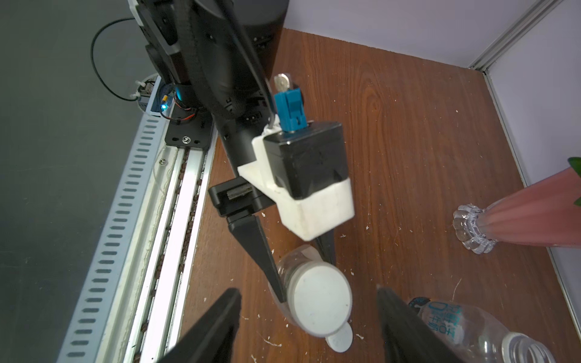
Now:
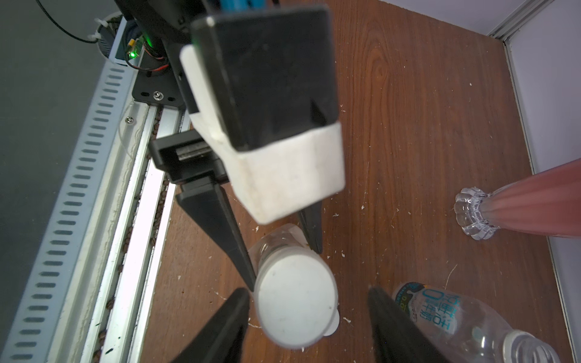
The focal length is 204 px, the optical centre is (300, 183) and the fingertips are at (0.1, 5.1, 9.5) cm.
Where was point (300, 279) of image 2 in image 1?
[323, 284]
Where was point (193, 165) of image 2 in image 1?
[234, 202]
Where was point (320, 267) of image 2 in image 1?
[338, 275]
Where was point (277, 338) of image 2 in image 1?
[309, 329]
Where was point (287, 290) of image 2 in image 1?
[315, 292]
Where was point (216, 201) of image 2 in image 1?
[257, 229]
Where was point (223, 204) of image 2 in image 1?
[261, 230]
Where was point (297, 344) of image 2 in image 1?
[323, 334]
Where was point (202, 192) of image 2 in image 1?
[247, 222]
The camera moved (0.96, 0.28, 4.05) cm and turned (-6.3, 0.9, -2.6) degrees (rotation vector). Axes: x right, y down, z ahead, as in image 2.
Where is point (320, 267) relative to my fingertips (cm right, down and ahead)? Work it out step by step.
Same point in image 1: (338, 275)
Lens distortion: small, but non-square pixels can throw off triangulation
Estimated depth ≈ 10.5 cm
Right of the camera ≈ 1.0 cm
Down from the camera ≈ 4.1 cm
Offset = (right, down, depth) - fingertips = (1.0, 4.1, 10.5) - (0.1, 5.1, 9.5) = (0.9, -1.0, 1.0) cm
Between the fingers? maybe
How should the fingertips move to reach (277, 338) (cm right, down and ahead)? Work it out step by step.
Same point in image 1: (309, 329)
Lens distortion: small
With the camera's turn undone = (309, 329) rotated by (6.3, -0.9, 2.6) degrees = (300, 298)
Shift in y = 298 - 338 = -40 px
Pixels from centre = 298 - 183 = 115 px
Depth = (focal length · move down - pixels from centre · move ahead) / shift = (204 · 0.28 - 115 · 4.05) / (-40) = (57.12 - 465.75) / (-40) = -408.63 / (-40) = 10.2 cm
Right of the camera ≈ -1.2 cm
Down from the camera ≈ 7.3 cm
Offset = (right, down, depth) - fingertips = (-1.2, 7.3, 10.2) - (0.1, 5.1, 9.5) = (-1.3, 2.2, 0.7) cm
Between the fingers? no
